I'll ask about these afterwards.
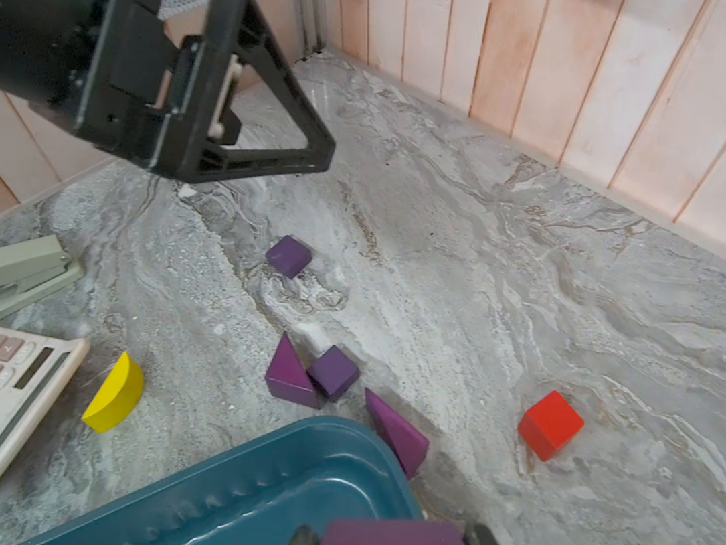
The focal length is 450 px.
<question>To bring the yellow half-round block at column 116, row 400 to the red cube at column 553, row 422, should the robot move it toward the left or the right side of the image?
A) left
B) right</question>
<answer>B) right</answer>
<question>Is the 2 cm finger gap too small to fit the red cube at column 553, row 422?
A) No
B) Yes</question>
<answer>B) Yes</answer>
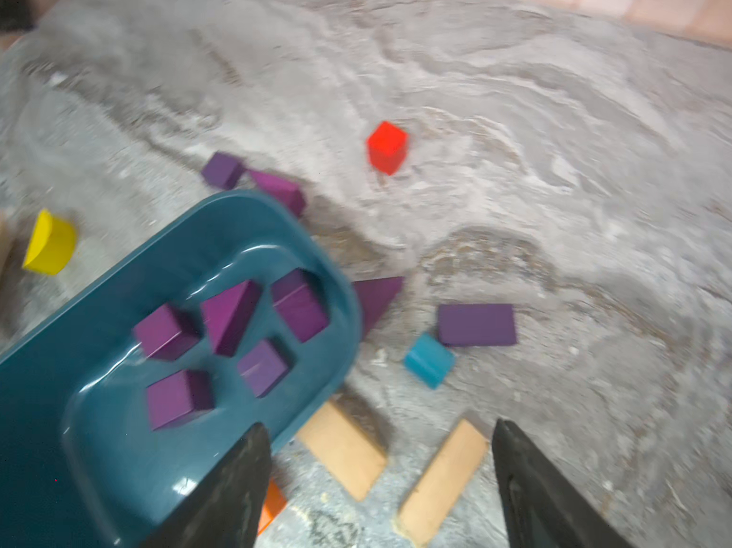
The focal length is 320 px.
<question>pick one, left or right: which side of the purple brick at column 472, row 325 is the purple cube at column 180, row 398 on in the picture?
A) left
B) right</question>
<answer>A) left</answer>
